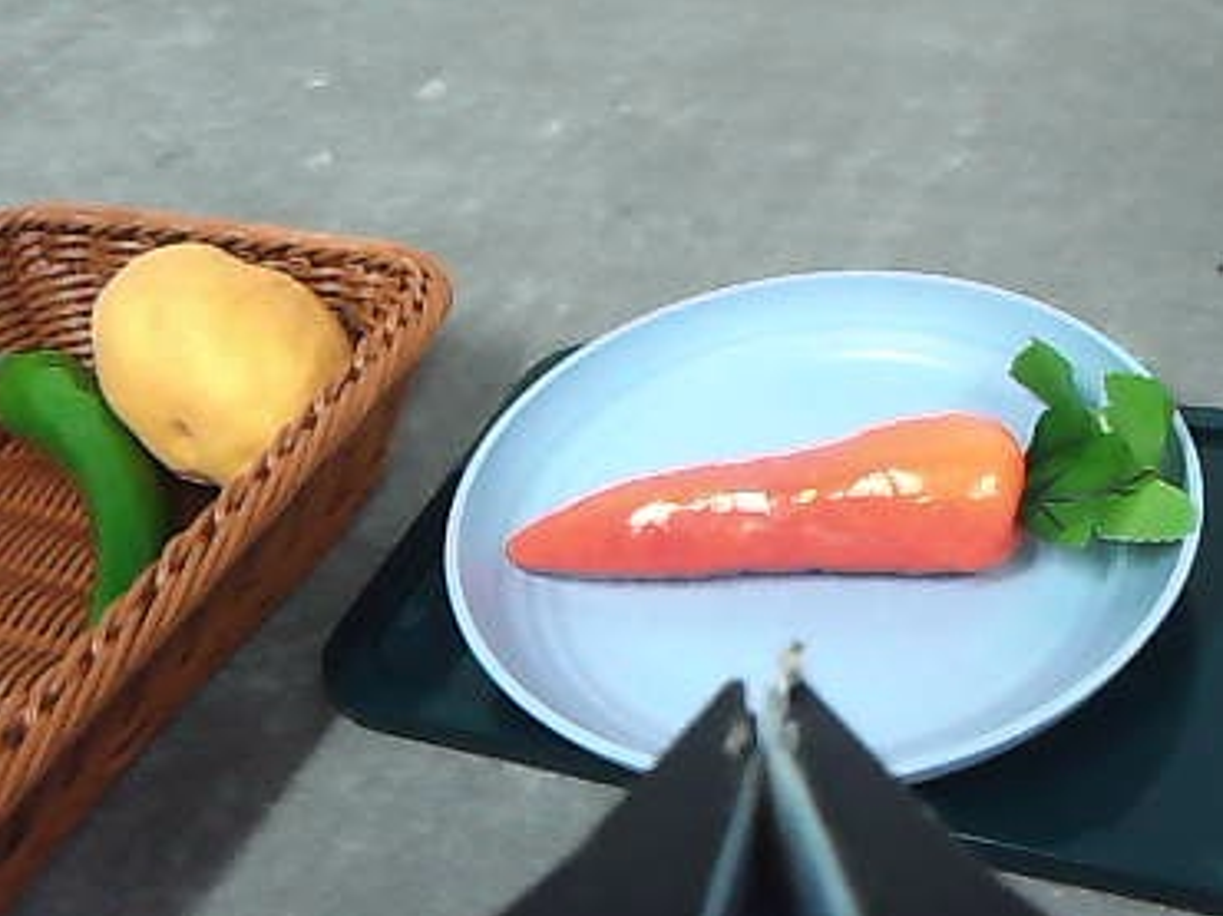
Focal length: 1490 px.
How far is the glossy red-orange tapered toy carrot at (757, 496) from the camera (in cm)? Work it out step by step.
True span ≈ 11.9 cm
Edges: (569, 499), (1018, 493)
Apparent span = √((1018 − 569)² + (499 − 493)²) = 449 px
Distance = focal length × true span / apparent span = 1490 × 11.9 / 449 = 39.5 cm
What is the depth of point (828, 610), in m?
0.39
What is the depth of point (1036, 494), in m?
0.38
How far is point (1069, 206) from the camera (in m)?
0.54
